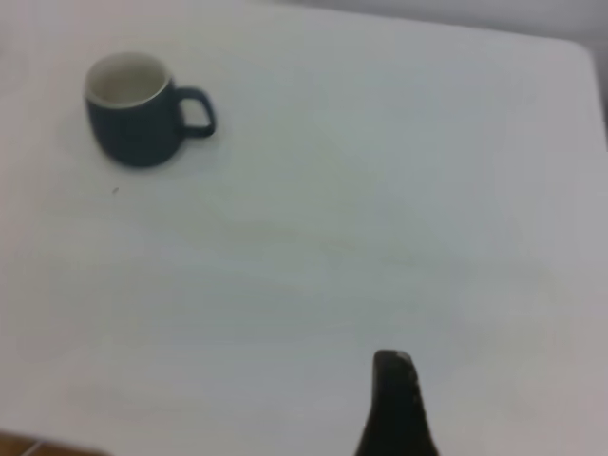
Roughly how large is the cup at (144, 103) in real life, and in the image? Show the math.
True size ≈ 11.2 cm
Edge pixels: (119, 53), (171, 156)
Apparent size = sqrt((171 - 119)^2 + (156 - 53)^2) = 115 px
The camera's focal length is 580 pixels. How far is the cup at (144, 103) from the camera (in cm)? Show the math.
Depth = focal length * true size / apparent size = 580 * 11.2 / 115 = 56.5 cm
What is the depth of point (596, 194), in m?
0.614
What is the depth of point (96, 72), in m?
0.559
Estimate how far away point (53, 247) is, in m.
0.562
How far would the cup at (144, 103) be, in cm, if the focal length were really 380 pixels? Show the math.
Depth = focal length * true size / apparent size = 380 * 11.2 / 115 = 37.0 cm
